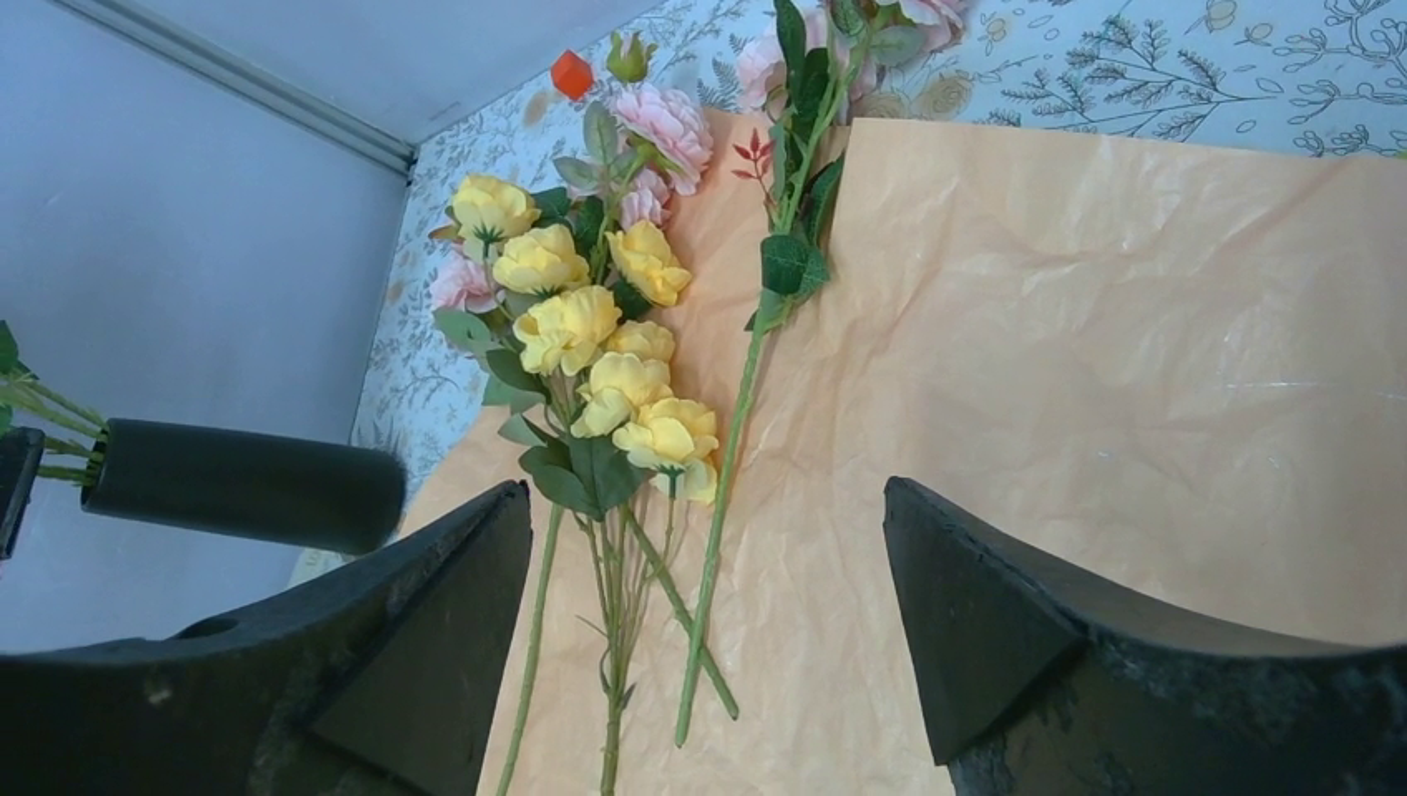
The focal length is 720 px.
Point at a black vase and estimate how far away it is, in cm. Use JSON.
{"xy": [246, 485], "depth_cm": 55.7}
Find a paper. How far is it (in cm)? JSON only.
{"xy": [1097, 344], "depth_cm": 26.8}
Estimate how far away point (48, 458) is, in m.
0.521
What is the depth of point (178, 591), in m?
0.715
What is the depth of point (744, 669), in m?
0.366
